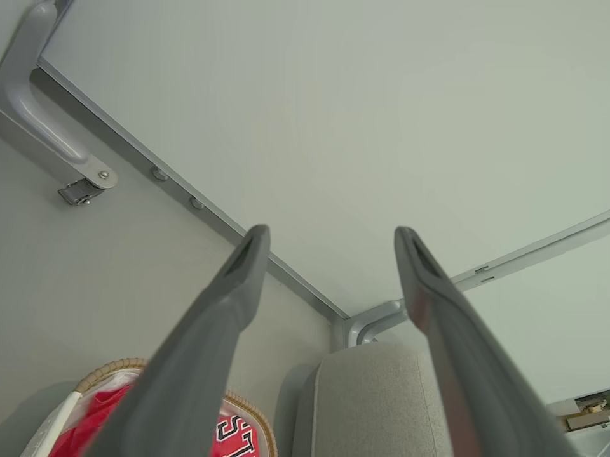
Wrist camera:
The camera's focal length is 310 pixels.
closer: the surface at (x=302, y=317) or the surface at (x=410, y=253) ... The surface at (x=410, y=253)
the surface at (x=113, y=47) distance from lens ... 50.4 cm
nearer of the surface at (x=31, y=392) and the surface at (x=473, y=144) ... The surface at (x=31, y=392)
